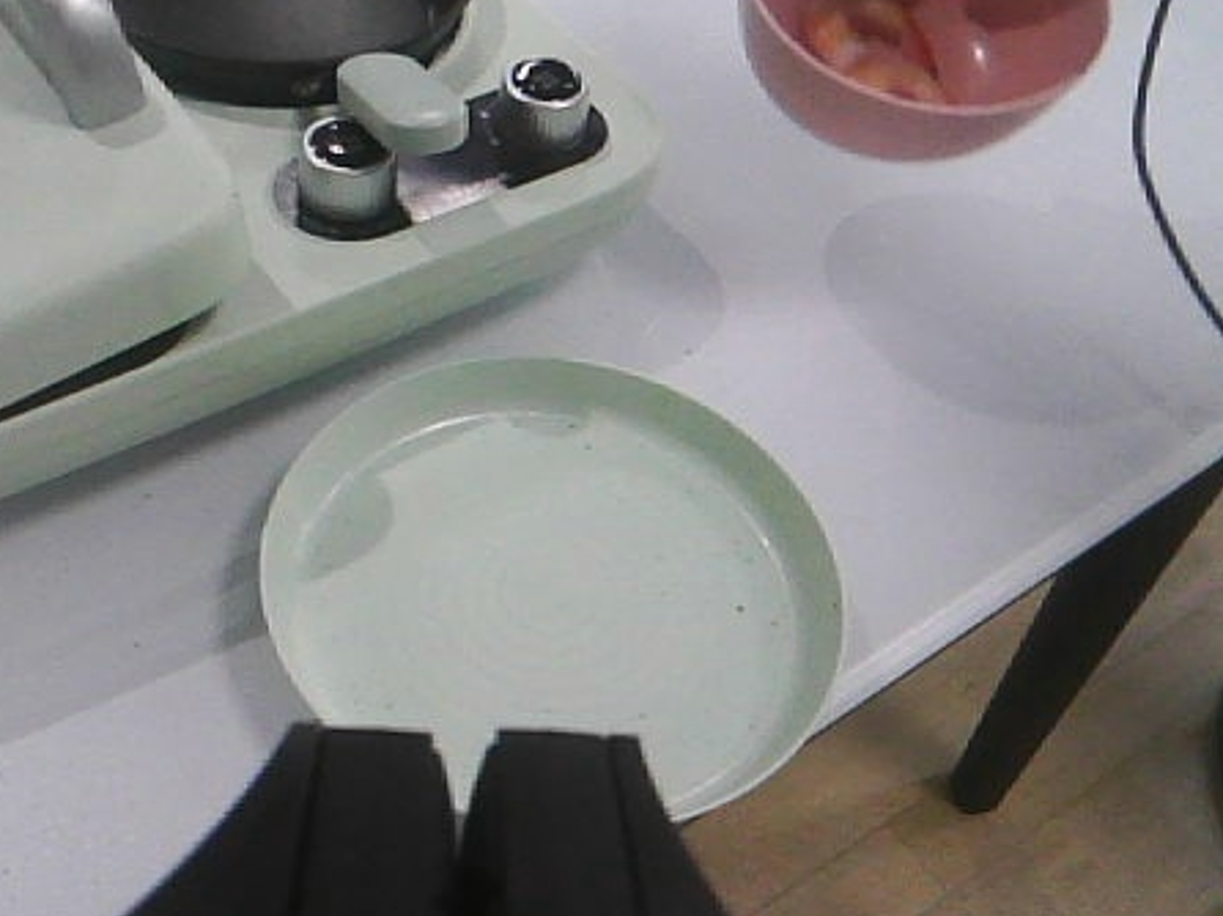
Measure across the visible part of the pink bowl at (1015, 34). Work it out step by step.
True size ≈ 12.3 cm
Edges: (747, 41), (1103, 41)
Size in pixels = 1103 - 747 = 356 px
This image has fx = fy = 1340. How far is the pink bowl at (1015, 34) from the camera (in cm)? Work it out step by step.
Distance = focal length * true size / size in pixels = 1340 * 12.3 / 356 = 46.3 cm
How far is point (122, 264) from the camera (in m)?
0.381
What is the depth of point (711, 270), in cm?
55.4
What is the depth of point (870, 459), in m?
0.497
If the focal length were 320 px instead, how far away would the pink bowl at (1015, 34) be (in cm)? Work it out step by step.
Distance = focal length * true size / size in pixels = 320 * 12.3 / 356 = 11.1 cm
